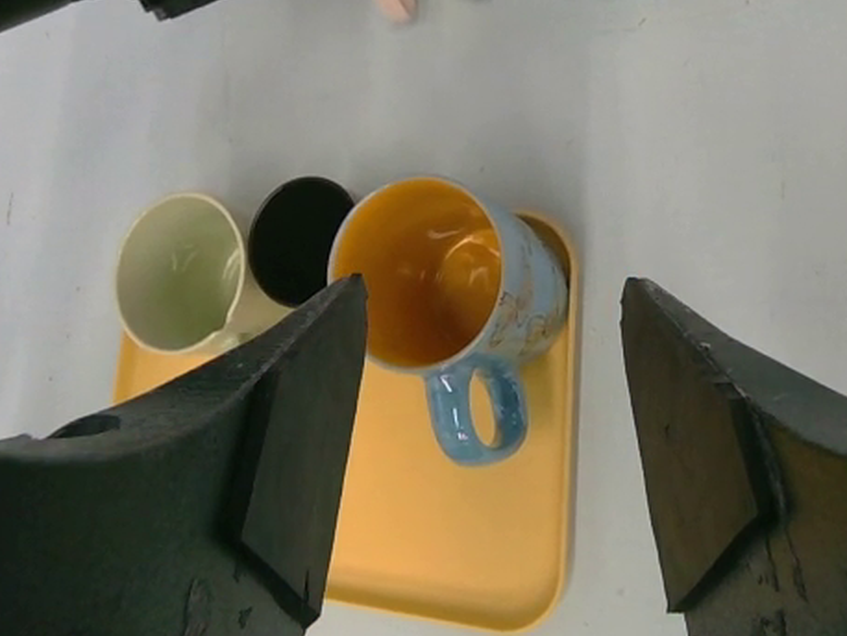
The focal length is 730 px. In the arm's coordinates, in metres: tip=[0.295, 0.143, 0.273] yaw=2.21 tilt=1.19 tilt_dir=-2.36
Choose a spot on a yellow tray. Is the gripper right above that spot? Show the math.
Yellow tray: at (442, 540)
Spot straight below the gripper: (665, 366)
Error right in the image ≈ -0.127 m
Error up in the image ≈ -0.091 m
Image right, in the arm's axes = (cos(yaw), sin(yaw)) = (cos(2.21), sin(2.21)) = (-0.597, 0.803)
Image up, in the arm's axes = (-sin(yaw), cos(yaw)) = (-0.803, -0.597)
Move = error right · image right + error up · image up = -0.127 · (-0.597, 0.803) + (-0.091) · (-0.803, -0.597) = (0.149, -0.048) m
New position = tip + move = (0.295, 0.143) + (0.149, -0.048) = (0.444, 0.095) m
Length of the move = √(0.149² + (-0.048)²) = 0.157 m
Lined up (within 0.02 m)? 0.157 ≥ 0.02, so no
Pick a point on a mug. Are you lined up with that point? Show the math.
Mug: at (466, 291)
Spot straight below the gripper: (665, 366)
Error right in the image ≈ -0.107 m
Error up in the image ≈ 0.044 m
Image right, in the arm's axes = (cos(yaw), sin(yaw)) = (cos(2.21), sin(2.21)) = (-0.597, 0.803)
Image up, in the arm's axes = (-sin(yaw), cos(yaw)) = (-0.803, -0.597)
Move = error right · image right + error up · image up = -0.107 · (-0.597, 0.803) + 0.044 · (-0.803, -0.597) = (0.029, -0.112) m
New position = tip + move = (0.295, 0.143) + (0.029, -0.112) = (0.324, 0.031) m
Length of the move = √(0.029² + (-0.112)²) = 0.116 m
Lined up (within 0.02 m)? 0.116 ≥ 0.02, so no
